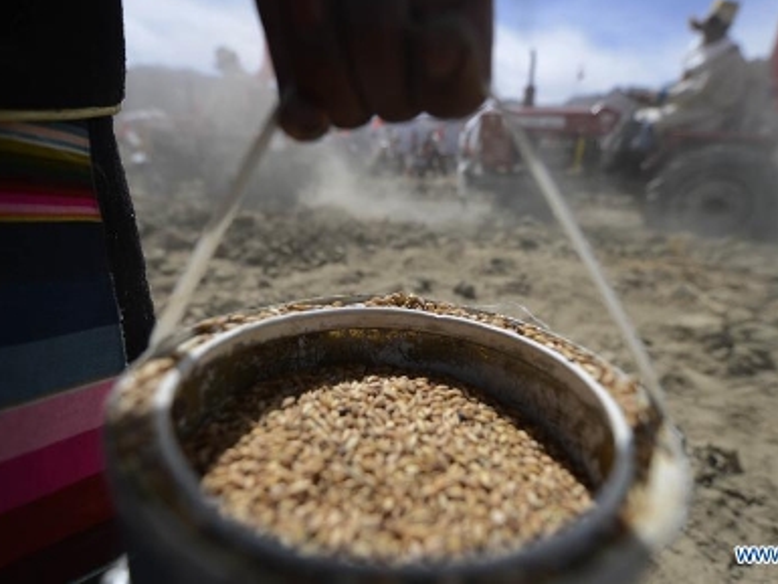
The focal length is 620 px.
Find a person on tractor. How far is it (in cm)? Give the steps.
Position in the image: (698, 83)
Edge pixels: (647, 146), (738, 3)
Size in pixels = sqrt((738 - 647)^2 + (146 - 3)^2) = 169 px
Real size ≈ 131.5 cm
Distance = focal length * real size / size in pixels = 620 * 131.5 / 169 = 482.4 cm
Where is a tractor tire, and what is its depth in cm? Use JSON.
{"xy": [720, 195], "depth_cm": 478.7}
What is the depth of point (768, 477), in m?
2.280
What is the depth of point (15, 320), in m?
1.281
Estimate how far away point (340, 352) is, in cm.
147.5
